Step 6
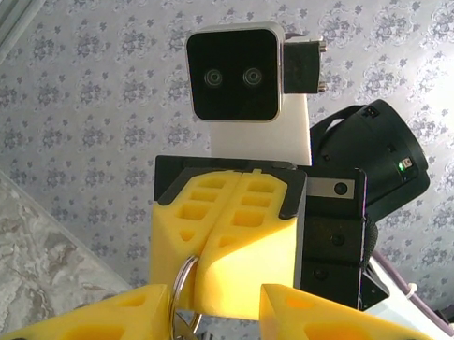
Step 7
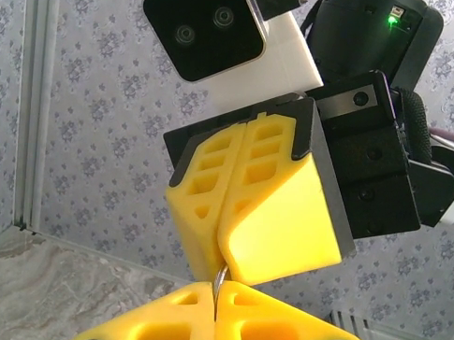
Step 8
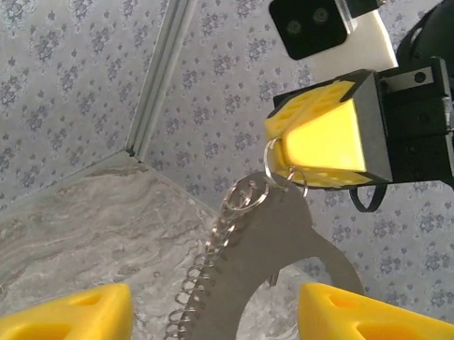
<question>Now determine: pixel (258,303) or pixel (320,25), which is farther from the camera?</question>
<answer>I'd go with pixel (258,303).</answer>
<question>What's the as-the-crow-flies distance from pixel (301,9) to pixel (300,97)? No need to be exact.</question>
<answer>About 2 inches apart.</answer>
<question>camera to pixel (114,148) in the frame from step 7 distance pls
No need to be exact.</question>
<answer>Its depth is about 30 inches.</answer>
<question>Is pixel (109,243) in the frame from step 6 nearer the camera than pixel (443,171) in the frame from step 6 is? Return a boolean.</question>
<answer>false</answer>
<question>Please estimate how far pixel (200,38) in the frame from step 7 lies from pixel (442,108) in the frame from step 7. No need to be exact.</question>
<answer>The distance is about 25 inches.</answer>
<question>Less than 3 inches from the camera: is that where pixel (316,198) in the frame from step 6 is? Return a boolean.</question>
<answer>false</answer>
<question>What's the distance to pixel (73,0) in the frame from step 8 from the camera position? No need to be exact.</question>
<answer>Roughly 21 inches.</answer>
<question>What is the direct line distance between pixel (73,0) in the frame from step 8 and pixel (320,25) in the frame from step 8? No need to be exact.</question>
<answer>It's about 18 inches.</answer>
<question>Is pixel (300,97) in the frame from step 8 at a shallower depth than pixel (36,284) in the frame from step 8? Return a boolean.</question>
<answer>true</answer>
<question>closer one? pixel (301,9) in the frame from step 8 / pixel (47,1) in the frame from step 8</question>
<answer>Pixel (301,9) in the frame from step 8.</answer>
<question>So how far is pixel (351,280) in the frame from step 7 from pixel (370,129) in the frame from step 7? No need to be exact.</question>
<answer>approx 29 inches</answer>
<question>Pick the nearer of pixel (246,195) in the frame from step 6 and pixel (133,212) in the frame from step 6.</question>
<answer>pixel (246,195) in the frame from step 6</answer>
